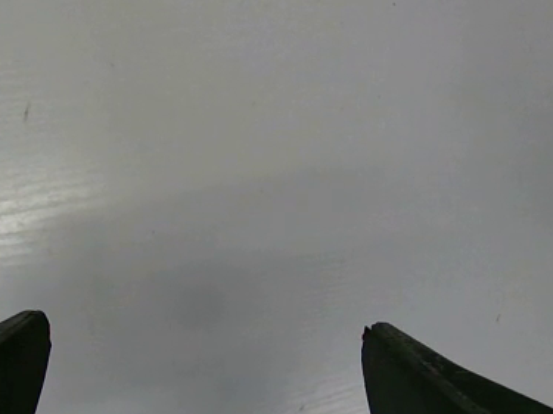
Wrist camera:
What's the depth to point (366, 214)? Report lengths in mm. 349
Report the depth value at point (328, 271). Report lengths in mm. 339
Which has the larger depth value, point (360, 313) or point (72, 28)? point (360, 313)
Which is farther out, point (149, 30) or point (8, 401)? point (149, 30)
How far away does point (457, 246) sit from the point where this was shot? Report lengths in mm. 371
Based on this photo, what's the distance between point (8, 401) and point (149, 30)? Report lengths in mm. 236
